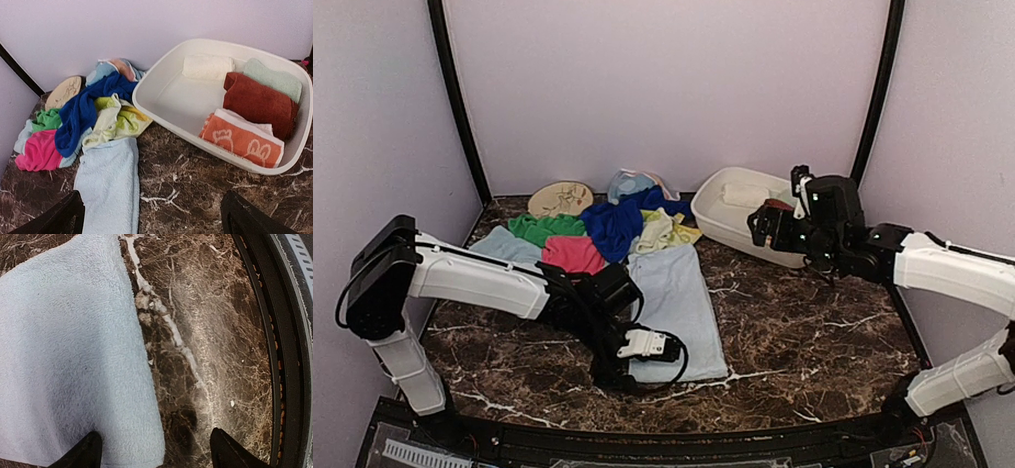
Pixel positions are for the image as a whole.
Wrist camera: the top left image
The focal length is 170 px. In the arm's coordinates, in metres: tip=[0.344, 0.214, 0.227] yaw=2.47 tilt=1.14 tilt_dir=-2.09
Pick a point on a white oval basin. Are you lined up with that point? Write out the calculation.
White oval basin: pixel (171, 97)
Going straight down, the gripper lands at: (191, 218)
Gap right in the image ≈ -0.014 m
Gap up in the image ≈ 0.279 m
Image right, in the arm's axes = (cos(yaw), sin(yaw)) = (cos(2.47), sin(2.47)) = (-0.783, 0.622)
Image up, in the arm's axes = (-sin(yaw), cos(yaw)) = (-0.622, -0.783)
Move = gap right * image right + gap up * image up = -0.014 * (-0.783, 0.622) + 0.279 * (-0.622, -0.783) = (-0.163, -0.227) m
Goal = tip + move = (0.344, 0.214) + (-0.163, -0.227) = (0.181, -0.013) m
Length of the move = sqrt((-0.163)^2 + (-0.227)^2) = 0.279 m
Lined up (within 0.02 m)? 0.279 >= 0.02, so no
